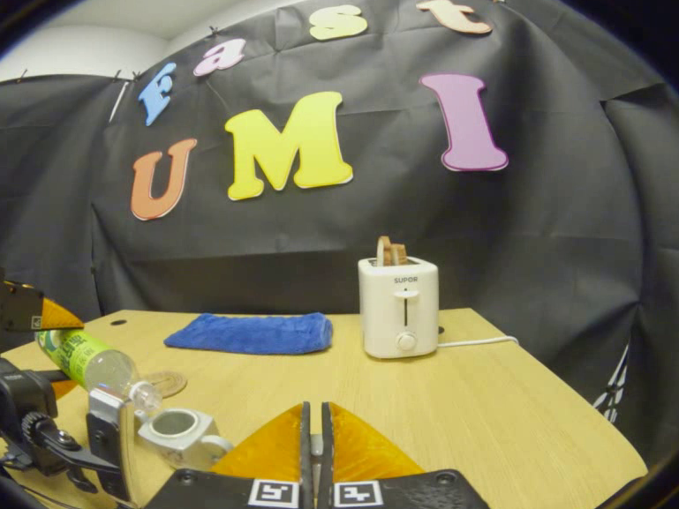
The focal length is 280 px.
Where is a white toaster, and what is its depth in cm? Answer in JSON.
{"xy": [398, 306], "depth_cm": 41.2}
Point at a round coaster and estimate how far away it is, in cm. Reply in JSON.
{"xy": [166, 384], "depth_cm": 35.7}
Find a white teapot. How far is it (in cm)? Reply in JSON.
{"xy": [184, 435], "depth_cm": 17.2}
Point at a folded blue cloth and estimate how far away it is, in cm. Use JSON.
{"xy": [250, 333], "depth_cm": 55.8}
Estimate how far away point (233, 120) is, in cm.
70.7
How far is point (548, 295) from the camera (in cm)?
49.7
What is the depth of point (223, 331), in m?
0.57
